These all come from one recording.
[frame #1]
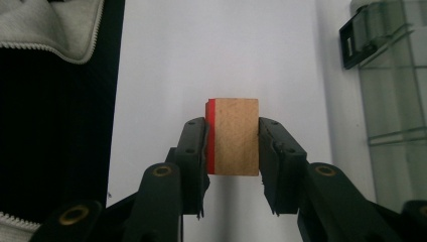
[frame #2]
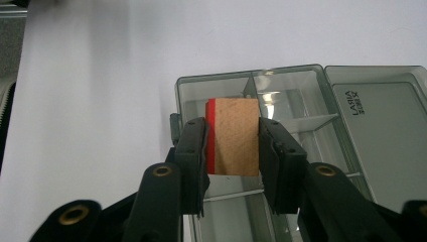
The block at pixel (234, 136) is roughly 0.8 inches across.
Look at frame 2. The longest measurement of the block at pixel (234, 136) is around 1.2 inches.
